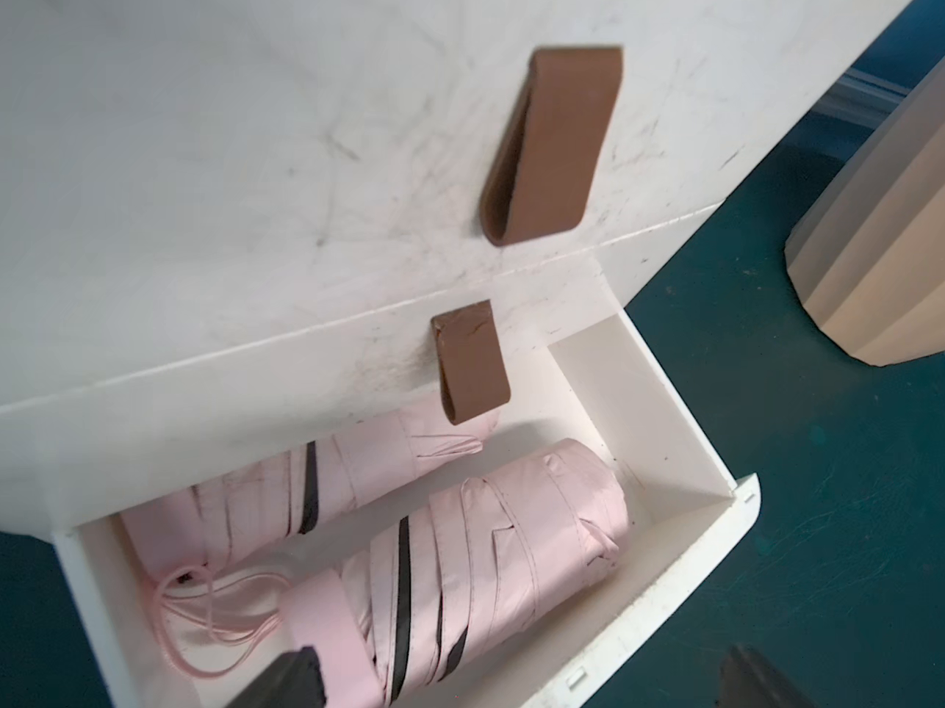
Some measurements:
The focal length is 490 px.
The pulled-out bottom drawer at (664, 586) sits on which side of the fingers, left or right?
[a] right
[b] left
[a] right
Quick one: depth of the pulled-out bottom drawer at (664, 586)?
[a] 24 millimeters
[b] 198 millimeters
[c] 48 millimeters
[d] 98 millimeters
[b] 198 millimeters
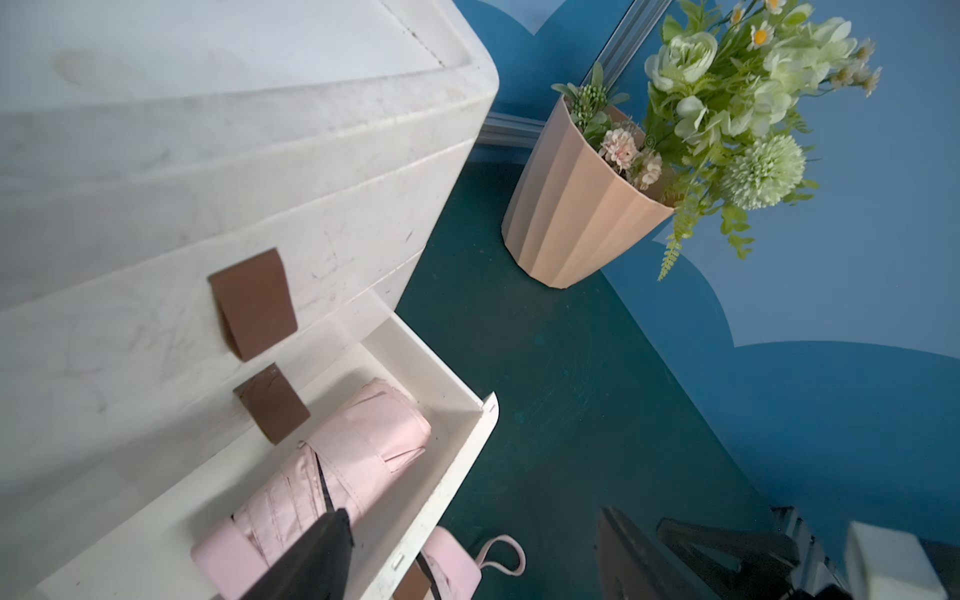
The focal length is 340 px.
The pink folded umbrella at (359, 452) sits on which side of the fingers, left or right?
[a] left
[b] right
[a] left
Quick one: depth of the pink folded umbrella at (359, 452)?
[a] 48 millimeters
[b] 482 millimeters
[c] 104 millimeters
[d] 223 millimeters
[d] 223 millimeters
